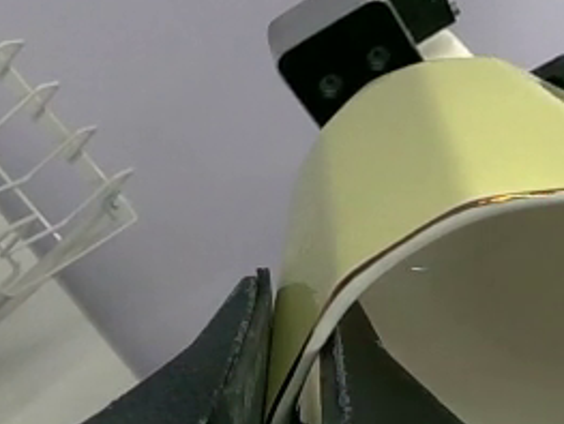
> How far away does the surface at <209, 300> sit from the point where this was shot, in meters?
0.873
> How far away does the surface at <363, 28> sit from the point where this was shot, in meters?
0.272
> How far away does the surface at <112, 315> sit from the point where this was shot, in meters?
0.901
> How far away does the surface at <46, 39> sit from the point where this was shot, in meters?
0.861
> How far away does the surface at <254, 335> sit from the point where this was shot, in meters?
0.115
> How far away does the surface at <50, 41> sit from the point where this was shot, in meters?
0.861
